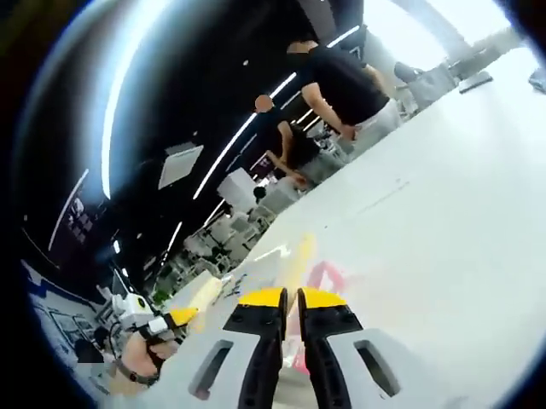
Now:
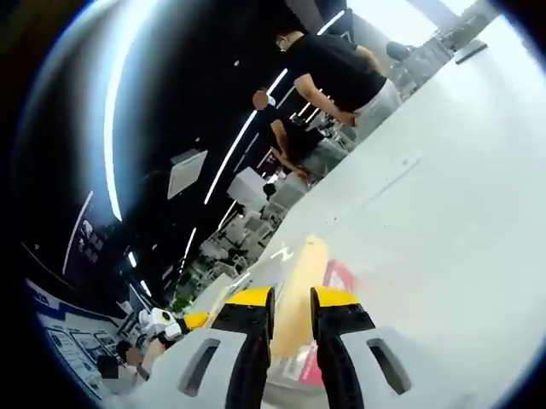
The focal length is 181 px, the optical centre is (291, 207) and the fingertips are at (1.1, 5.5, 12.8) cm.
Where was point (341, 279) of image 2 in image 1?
[332, 280]
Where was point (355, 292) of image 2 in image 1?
[343, 294]
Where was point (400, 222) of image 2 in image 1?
[390, 233]
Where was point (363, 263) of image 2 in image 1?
[352, 268]
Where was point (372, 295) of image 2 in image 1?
[361, 297]
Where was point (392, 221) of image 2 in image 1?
[382, 232]
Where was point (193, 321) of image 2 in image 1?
[181, 316]
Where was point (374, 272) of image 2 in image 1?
[363, 276]
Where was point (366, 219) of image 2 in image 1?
[358, 228]
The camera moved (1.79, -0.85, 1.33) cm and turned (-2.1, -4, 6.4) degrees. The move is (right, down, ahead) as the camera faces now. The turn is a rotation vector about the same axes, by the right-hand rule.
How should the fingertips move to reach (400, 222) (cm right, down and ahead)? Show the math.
Same point in image 1: (390, 233)
Lens distortion: too large to triangulate
Estimated depth ≈ 21.5 cm
Right of the camera ≈ 14.9 cm
Down from the camera ≈ 2.1 cm
From the fingertips = (right, down, depth) - fingertips = (14.9, 2.1, 21.5) - (1.1, 5.5, 12.8) = (13.8, -3.4, 8.7) cm
Would the fingertips close on that exact spot? no
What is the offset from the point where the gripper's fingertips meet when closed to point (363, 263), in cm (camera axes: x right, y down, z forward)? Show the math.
Same point in image 1: (352, 268)
Lens distortion: small
Without the rotation = (352, 268) rotated by (2.1, 4, -6.4) degrees = (372, 254)
Disparity in x = 372 - 363 = 9 px, too small to triangulate
Estimated depth ≈ 22.5 cm
Right of the camera ≈ 9.7 cm
Down from the camera ≈ 7.7 cm
From the fingertips = (right, down, depth) - fingertips = (9.7, 7.7, 22.5) - (1.1, 5.5, 12.8) = (8.6, 2.2, 9.7) cm
Would the fingertips close on that exact spot? no
